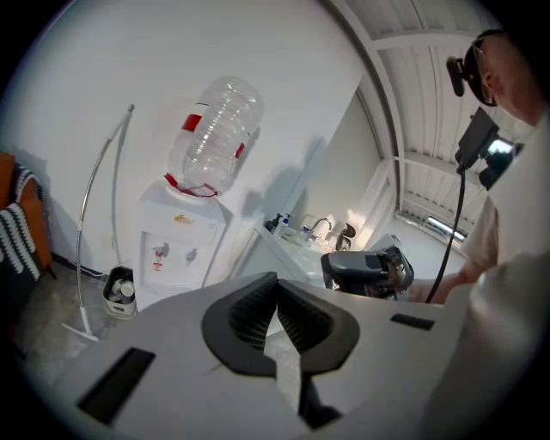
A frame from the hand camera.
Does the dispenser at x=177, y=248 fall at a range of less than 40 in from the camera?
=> yes
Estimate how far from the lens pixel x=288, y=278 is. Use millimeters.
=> Pixel x=288, y=278 sits about 559 mm away.
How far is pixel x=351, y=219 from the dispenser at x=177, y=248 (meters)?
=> I'd say 2.358 m.
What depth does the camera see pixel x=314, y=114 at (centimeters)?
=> That's 72.3 cm.
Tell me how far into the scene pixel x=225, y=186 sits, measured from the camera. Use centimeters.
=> Maybe 65.4 cm.
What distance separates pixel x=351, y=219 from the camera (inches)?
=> Its depth is about 81.6 in.
